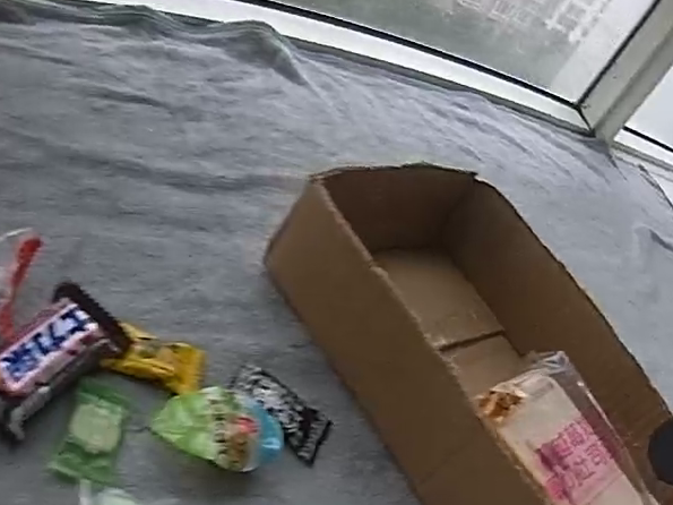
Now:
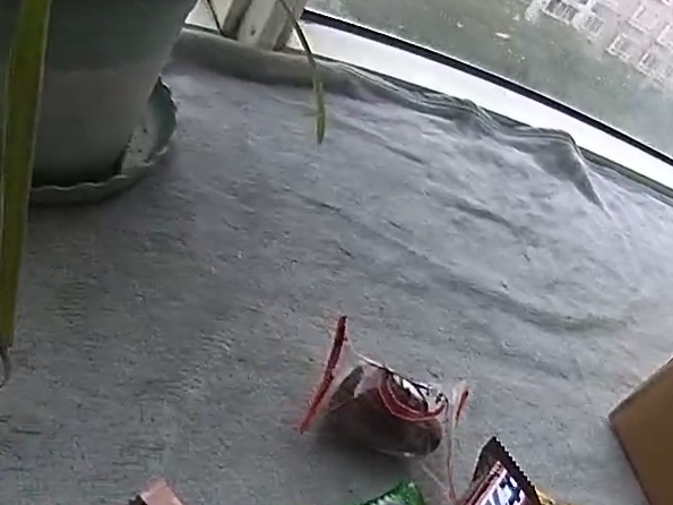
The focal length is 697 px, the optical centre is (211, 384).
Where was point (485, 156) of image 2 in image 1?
[157, 53]
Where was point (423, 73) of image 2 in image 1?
out of view
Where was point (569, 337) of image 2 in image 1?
[220, 195]
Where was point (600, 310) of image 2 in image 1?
[274, 171]
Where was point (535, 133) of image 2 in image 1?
[226, 27]
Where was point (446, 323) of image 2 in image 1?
[52, 192]
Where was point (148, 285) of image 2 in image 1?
out of view
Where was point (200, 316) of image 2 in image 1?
out of view
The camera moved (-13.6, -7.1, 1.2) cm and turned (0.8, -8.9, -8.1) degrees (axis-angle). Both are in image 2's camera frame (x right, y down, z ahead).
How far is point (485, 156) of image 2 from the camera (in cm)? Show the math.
Match in image 1: (157, 53)
Lens distortion: too large to triangulate
Depth ≈ 47.7 cm
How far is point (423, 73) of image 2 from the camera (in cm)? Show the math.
Match in image 1: out of view, so can't triangulate
Depth ≈ 48.9 cm
